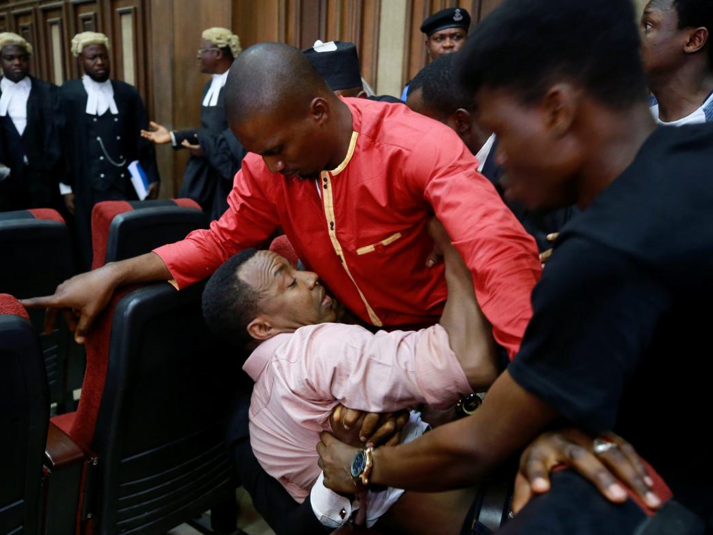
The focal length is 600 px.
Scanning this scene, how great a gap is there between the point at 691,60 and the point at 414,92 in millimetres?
838

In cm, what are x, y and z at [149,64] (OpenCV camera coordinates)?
(-167, -165, 480)

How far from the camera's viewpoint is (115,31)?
4.94 meters

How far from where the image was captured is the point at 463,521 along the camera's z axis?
1057 millimetres

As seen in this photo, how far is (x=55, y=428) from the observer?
141cm

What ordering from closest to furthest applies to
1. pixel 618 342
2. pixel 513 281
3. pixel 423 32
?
1. pixel 618 342
2. pixel 513 281
3. pixel 423 32

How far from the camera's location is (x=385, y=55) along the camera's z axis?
12.1 feet

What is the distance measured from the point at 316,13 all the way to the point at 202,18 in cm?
91

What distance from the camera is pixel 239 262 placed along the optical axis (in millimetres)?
1390

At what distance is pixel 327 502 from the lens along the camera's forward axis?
3.66ft

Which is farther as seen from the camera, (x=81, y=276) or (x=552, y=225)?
(x=552, y=225)

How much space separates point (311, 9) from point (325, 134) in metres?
3.11

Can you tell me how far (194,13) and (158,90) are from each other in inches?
28.5

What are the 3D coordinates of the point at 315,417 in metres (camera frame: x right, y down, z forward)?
(-0.08, 0.29, 1.14)

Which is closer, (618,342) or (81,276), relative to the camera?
(618,342)

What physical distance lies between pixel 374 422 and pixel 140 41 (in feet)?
15.0

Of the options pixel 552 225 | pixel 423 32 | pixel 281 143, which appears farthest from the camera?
pixel 423 32

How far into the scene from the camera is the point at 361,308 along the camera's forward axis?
1459 mm

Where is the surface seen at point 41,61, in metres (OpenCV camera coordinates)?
(-3.04, -1.99, 5.70)

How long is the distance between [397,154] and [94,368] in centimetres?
88

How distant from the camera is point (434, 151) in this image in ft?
3.98

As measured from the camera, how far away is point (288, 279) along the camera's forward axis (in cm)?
140
